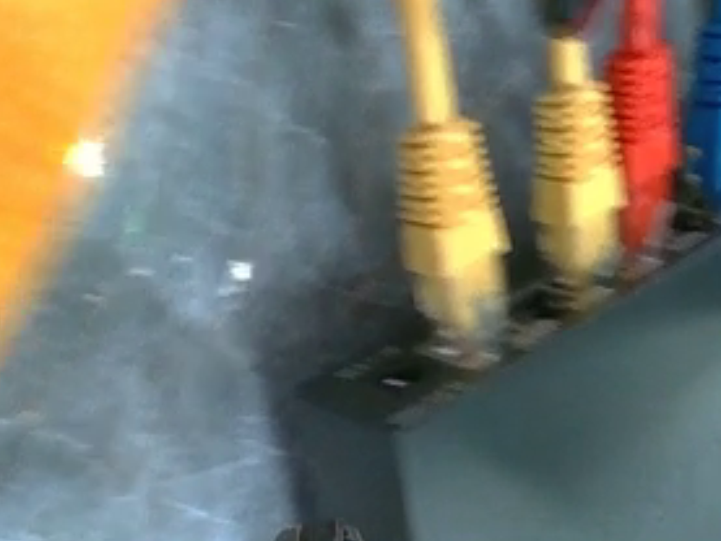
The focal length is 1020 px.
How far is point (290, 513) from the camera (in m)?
0.190
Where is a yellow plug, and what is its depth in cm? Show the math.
Location: (576, 178)
Edges: (577, 40), (577, 300)
Size in the image = 300 - 40 = 260 px
True size ≈ 4.2 cm
Depth = focal length * true size / size in the image = 1020 * 4.2 / 260 = 16.5 cm
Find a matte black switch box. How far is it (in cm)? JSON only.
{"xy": [576, 505], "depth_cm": 18.0}
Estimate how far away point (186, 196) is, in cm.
15.9
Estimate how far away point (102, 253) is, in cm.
15.4
